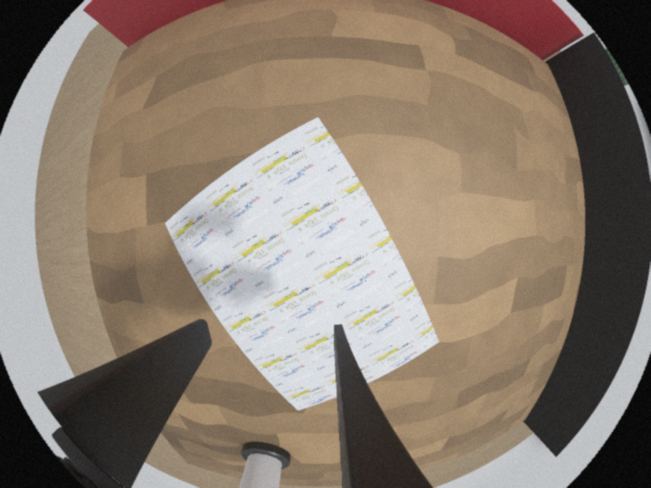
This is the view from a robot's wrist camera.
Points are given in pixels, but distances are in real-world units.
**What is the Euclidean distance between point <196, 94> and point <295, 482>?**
around 74.3 cm

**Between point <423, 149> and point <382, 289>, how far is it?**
around 15.8 cm

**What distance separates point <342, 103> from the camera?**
around 19.2 cm

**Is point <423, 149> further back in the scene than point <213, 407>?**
no

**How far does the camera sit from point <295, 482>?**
around 26.3 cm

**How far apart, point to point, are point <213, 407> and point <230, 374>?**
around 9.6 cm

